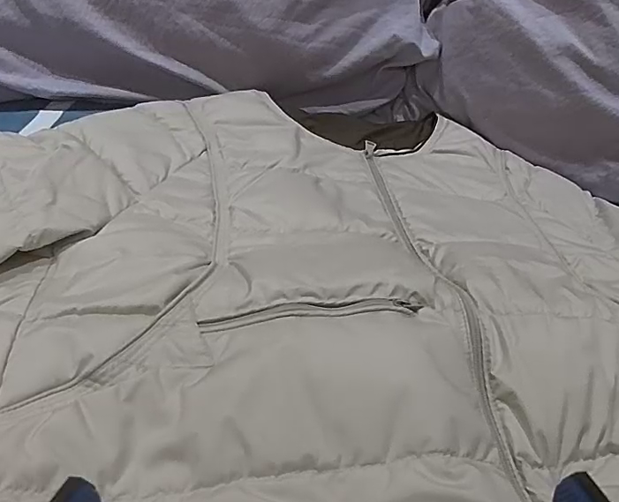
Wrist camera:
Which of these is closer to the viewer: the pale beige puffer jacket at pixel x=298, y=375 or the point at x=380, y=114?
pale beige puffer jacket at pixel x=298, y=375
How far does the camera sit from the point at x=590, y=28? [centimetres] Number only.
53.2
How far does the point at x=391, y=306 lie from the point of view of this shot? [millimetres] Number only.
300
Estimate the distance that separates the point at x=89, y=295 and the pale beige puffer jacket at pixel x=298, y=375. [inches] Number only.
5.2
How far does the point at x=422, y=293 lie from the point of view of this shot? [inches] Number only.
12.5
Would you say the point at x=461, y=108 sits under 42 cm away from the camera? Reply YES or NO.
NO
